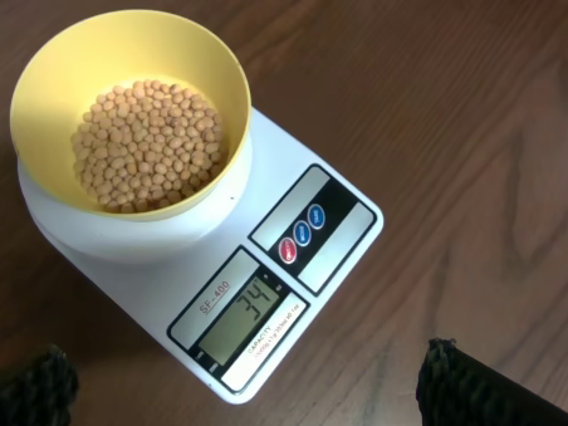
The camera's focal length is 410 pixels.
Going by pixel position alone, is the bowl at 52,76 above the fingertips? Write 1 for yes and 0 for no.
1

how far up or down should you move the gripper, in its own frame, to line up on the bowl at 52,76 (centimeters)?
up by 4.9 cm

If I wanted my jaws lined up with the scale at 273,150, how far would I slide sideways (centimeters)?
right by 1.5 cm

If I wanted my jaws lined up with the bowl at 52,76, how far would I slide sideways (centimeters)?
left by 10.7 cm

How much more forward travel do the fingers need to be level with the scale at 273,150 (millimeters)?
191 mm

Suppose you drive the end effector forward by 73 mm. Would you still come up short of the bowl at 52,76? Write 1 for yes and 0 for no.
1

